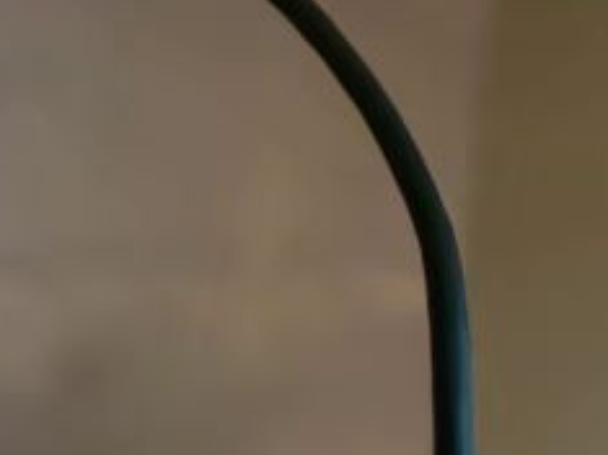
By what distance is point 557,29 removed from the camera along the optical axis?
923mm

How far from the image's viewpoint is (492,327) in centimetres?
95.2

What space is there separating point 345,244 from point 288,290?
0.290ft

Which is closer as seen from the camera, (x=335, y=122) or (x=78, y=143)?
(x=78, y=143)

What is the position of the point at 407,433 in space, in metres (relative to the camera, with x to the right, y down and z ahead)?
(0.115, 0.228, 0.916)

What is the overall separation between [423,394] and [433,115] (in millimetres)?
309

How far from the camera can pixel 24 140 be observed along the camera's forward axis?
1.726ft

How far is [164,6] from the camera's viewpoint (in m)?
0.60

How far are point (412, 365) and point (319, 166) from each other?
0.28m

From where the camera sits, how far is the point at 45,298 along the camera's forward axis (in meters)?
0.54

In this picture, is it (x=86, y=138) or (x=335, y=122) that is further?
(x=335, y=122)

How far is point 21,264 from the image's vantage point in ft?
1.74

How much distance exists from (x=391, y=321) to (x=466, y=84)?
0.28 m

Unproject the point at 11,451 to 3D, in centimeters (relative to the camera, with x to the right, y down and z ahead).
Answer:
(-17.1, 13.5, 53.2)

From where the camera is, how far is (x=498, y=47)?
0.96 metres

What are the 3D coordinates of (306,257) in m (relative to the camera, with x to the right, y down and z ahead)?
(0.005, 0.027, 0.746)

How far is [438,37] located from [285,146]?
0.27m

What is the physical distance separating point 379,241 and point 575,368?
0.894 feet

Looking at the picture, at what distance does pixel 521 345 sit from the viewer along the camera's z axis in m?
0.93

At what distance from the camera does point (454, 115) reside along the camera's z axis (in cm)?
93.0

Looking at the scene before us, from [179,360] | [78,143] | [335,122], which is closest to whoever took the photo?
[78,143]

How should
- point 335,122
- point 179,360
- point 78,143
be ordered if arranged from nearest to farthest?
point 78,143 < point 179,360 < point 335,122
